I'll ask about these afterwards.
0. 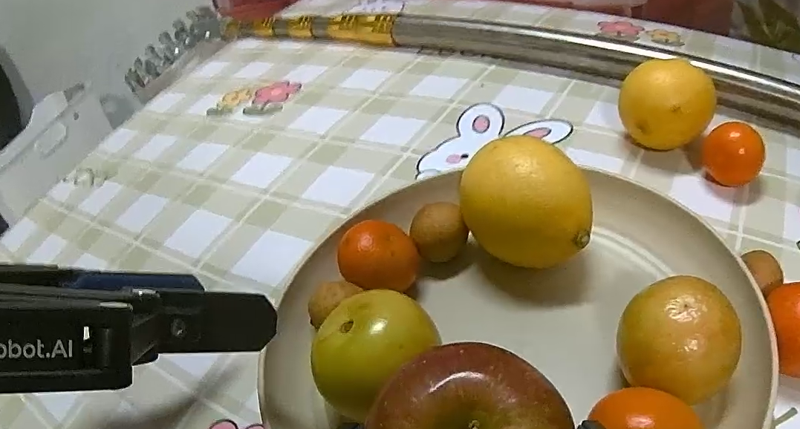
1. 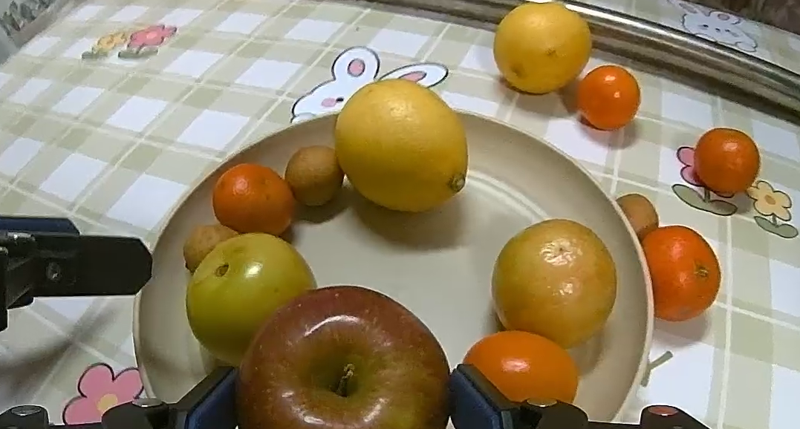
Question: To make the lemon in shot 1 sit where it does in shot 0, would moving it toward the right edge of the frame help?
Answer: Yes.

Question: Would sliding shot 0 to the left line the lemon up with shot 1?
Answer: Yes.

